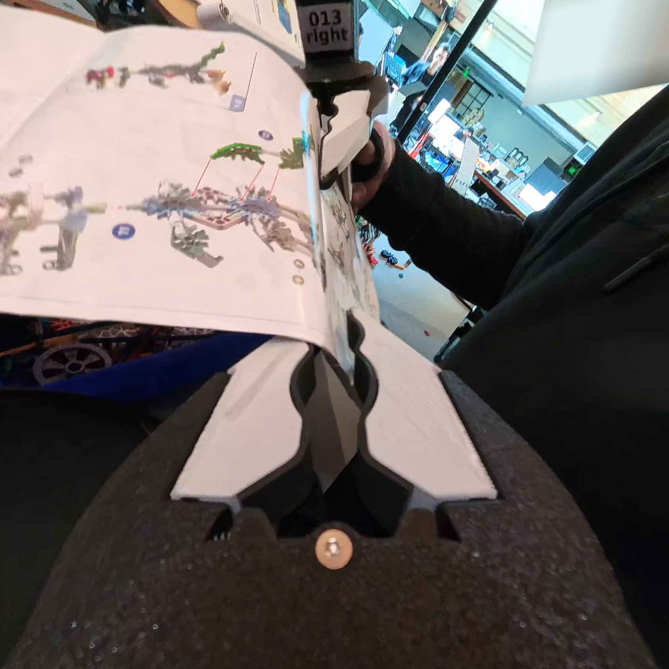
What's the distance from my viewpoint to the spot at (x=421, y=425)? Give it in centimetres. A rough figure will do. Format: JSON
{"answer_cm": 8}

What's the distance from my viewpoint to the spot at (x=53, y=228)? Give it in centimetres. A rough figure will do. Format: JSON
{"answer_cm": 11}

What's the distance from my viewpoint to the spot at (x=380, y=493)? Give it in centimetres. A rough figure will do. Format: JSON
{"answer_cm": 7}

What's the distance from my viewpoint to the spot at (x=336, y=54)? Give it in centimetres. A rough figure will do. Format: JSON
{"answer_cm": 27}

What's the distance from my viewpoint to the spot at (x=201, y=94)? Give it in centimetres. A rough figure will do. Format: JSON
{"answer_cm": 15}

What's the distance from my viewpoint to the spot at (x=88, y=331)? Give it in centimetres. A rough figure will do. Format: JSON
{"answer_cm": 23}

